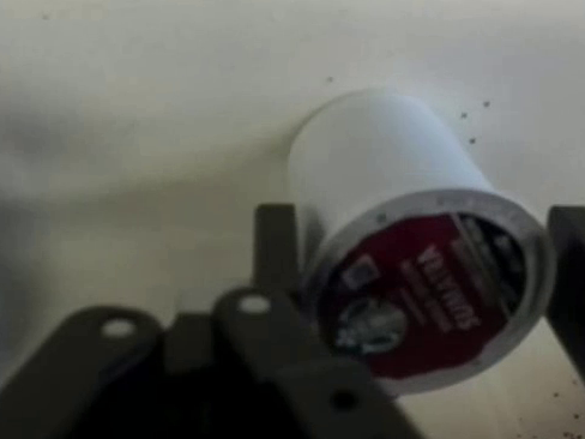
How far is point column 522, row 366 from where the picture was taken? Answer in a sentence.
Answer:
Point column 522, row 366 sits about 24.7cm away.
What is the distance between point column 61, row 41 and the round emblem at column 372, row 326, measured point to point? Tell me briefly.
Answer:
Roughly 8.0cm in a straight line.
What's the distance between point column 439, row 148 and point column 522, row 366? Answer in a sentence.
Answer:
The distance is about 10.4cm.
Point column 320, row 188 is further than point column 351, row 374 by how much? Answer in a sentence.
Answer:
Depth difference is 6.3cm.
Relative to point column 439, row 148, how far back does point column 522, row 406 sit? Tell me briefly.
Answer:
9.3cm behind.
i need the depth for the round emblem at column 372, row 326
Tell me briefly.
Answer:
16.2cm, roughly.
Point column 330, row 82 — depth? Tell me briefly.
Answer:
Depth: 18.1cm.
